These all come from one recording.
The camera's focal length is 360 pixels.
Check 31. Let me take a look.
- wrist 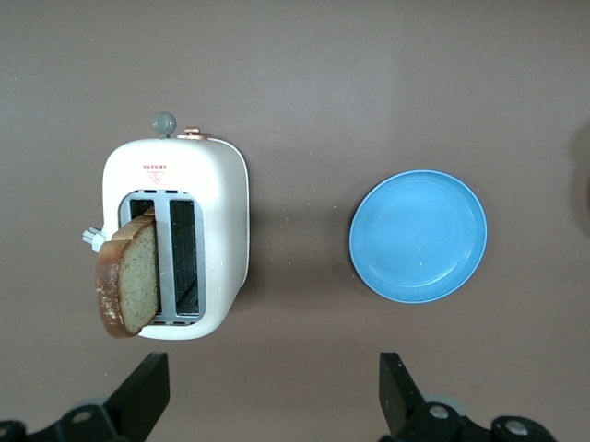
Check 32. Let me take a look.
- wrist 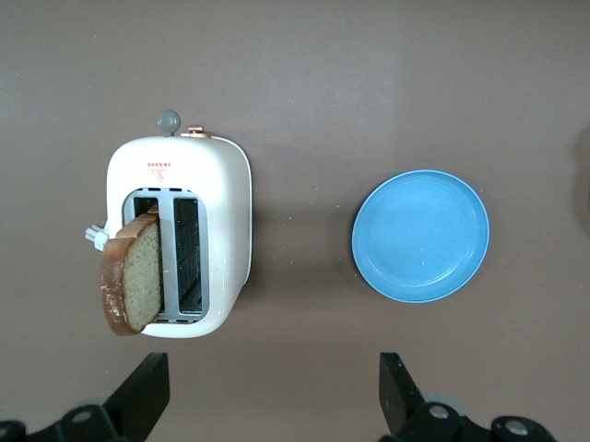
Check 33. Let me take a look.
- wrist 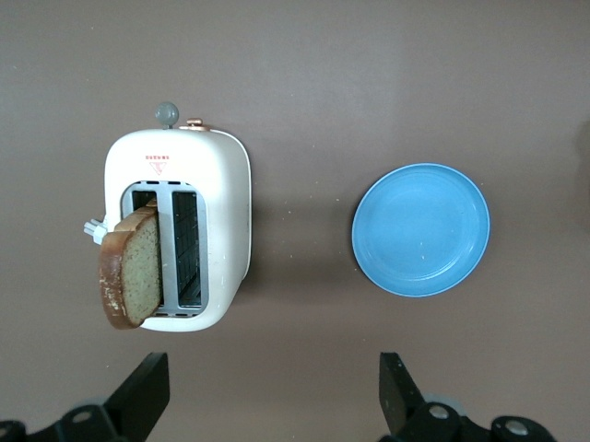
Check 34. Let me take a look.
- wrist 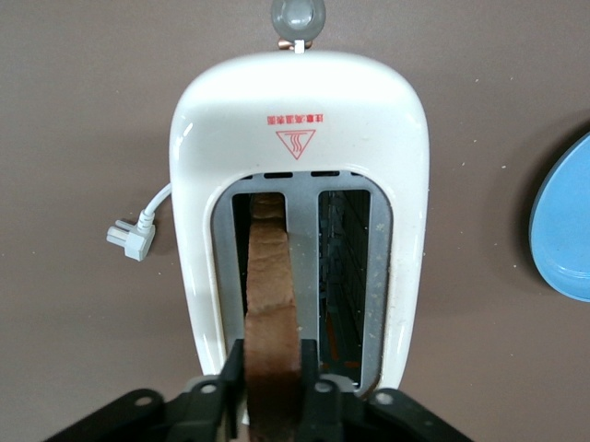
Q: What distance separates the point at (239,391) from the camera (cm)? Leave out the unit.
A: 13.0
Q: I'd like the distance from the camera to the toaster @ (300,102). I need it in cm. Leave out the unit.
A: 15.2
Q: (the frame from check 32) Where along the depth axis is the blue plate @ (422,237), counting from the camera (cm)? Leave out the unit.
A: 53.2
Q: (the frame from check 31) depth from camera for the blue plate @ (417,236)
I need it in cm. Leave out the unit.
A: 53.1
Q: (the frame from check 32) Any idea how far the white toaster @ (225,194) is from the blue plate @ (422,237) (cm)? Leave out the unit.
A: 30.8
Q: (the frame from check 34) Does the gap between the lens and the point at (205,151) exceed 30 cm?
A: no
